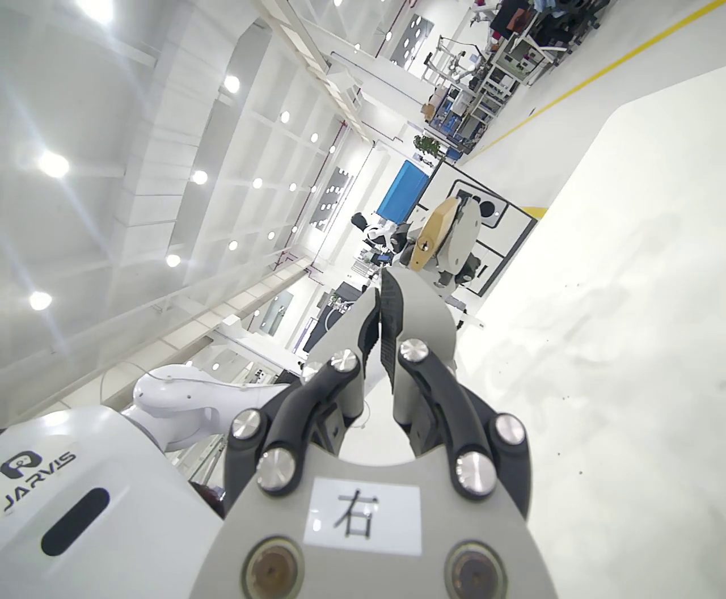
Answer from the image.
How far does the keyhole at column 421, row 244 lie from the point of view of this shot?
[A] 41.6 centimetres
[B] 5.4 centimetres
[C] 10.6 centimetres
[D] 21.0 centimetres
[D]
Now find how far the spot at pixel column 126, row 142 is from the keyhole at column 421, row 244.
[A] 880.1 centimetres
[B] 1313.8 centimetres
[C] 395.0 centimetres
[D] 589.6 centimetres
[C]
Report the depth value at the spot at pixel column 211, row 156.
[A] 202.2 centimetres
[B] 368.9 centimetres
[B]
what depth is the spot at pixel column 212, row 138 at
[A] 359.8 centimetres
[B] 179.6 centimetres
[A]
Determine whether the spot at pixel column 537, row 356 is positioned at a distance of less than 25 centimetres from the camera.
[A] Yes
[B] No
[B]
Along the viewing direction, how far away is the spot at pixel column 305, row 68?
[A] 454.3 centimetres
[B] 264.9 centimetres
[A]
